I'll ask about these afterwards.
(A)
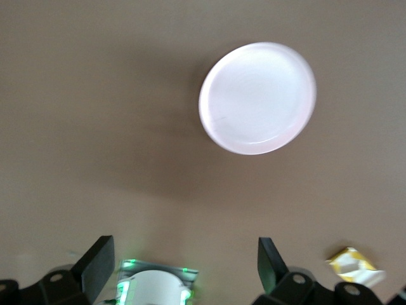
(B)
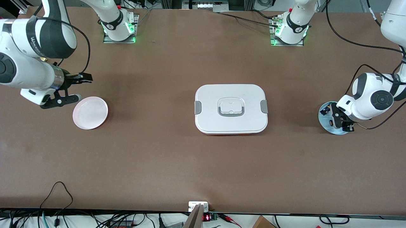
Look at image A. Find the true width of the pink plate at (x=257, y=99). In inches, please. The pink plate at (x=257, y=99): about 7.4 inches.
